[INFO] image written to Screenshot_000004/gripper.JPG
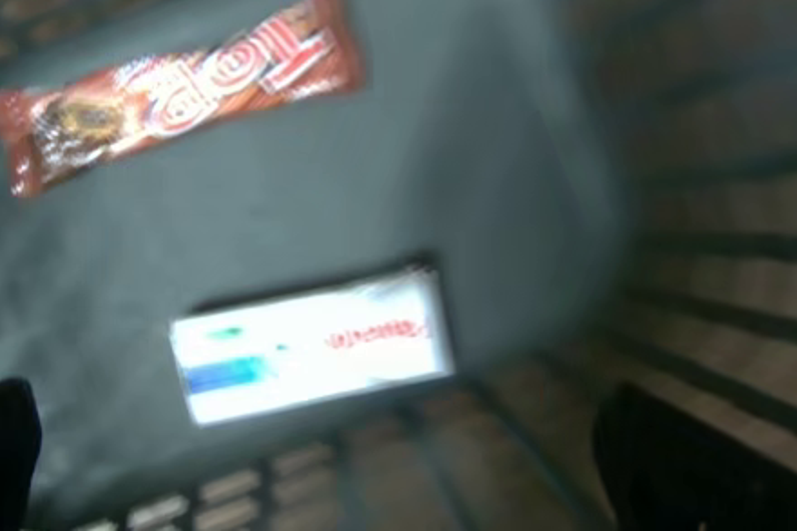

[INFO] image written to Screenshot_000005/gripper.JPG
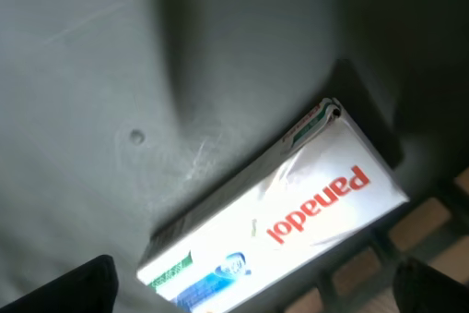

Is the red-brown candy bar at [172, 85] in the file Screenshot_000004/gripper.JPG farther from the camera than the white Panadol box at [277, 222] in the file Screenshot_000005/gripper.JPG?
yes
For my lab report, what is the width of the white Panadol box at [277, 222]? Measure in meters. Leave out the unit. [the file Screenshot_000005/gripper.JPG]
0.052
